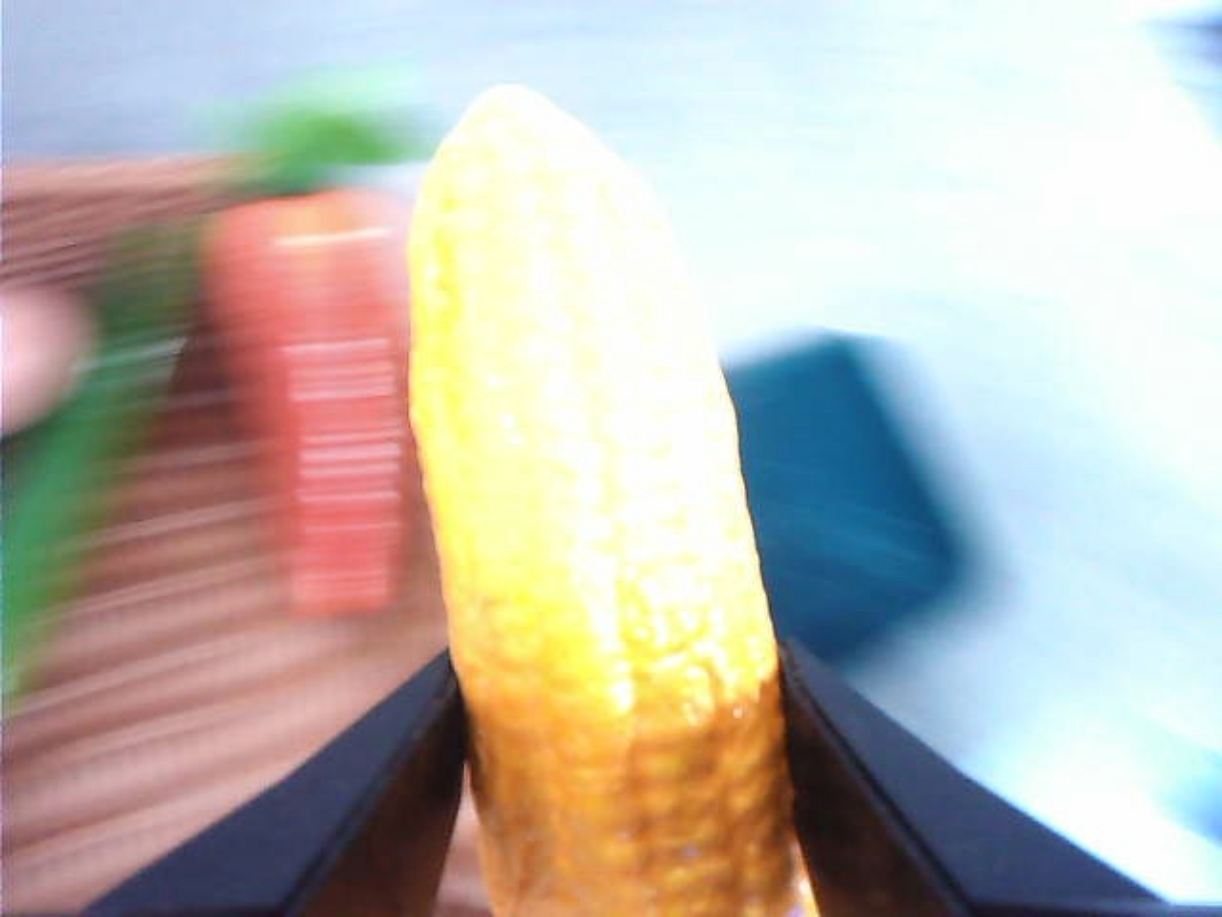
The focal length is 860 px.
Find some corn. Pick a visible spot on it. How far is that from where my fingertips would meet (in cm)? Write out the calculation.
Where the fingertips would meet: pixel (632, 667), depth ≈ 12.3 cm
Corn: pixel (583, 533), depth ≈ 9.2 cm
Ahead = object depth − fingertip depth = 9.2 − 12.3 = -3.1 cm
Right of the fingertips ≈ -0.6 cm
Down from the fingertips ≈ -2.2 cm
Total distance = √(ahead² + right² + down²) = √((-3.1)² + (-0.6)² + (-2.2)²) = 3.8 cm
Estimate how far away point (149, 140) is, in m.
0.35
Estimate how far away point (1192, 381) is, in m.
0.60
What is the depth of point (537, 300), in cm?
9.9
